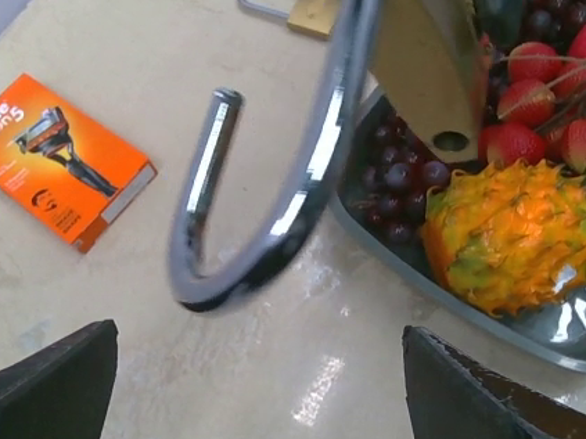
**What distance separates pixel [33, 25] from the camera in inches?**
23

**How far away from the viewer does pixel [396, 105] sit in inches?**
5

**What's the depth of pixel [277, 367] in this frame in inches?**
16

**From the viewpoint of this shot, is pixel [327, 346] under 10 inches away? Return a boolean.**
false

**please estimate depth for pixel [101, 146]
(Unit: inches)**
19

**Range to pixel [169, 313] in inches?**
17

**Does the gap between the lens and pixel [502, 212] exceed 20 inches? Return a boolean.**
false

